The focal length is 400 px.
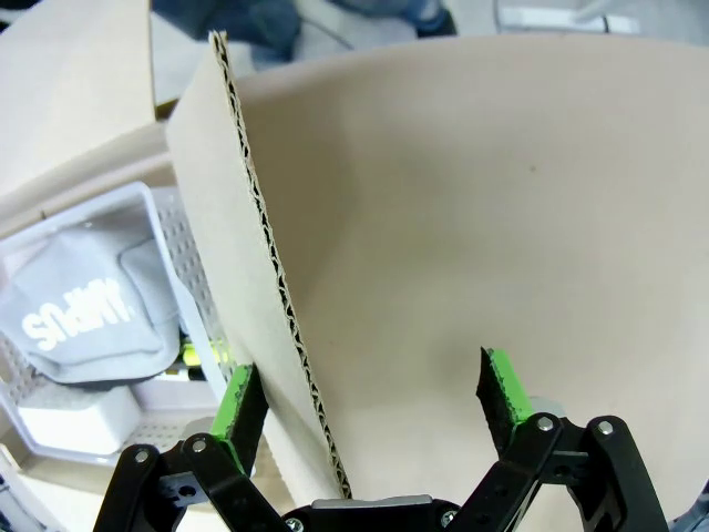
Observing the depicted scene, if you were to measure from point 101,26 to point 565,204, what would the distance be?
0.312 m

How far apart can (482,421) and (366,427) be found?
0.102 m

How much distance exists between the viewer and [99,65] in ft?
0.509

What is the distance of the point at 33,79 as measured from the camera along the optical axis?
6.19 inches

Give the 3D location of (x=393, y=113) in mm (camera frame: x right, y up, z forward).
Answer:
(25, 107, 251)

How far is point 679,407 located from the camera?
301 mm

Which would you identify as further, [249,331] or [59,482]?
[59,482]

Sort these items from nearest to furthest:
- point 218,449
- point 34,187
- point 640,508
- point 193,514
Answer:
point 640,508 → point 218,449 → point 34,187 → point 193,514

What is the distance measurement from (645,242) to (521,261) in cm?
11.0

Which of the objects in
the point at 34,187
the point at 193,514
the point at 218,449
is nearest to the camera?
the point at 218,449

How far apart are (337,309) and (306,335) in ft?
0.111

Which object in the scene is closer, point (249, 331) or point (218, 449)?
point (218, 449)

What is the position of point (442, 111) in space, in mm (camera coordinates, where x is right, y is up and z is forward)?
(58, 109, 247)

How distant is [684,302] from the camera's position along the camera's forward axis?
0.267m

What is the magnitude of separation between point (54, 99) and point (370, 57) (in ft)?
0.649

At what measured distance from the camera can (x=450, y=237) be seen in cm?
27.4

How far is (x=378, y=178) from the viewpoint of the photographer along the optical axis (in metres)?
0.266

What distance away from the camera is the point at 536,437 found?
0.093 m

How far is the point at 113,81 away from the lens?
0.514 feet

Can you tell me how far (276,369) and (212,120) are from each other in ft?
0.276

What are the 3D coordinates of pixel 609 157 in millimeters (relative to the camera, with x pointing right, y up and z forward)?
(184, 85, 242)

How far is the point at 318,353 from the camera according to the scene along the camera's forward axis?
0.313 meters

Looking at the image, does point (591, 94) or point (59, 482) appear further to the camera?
point (59, 482)
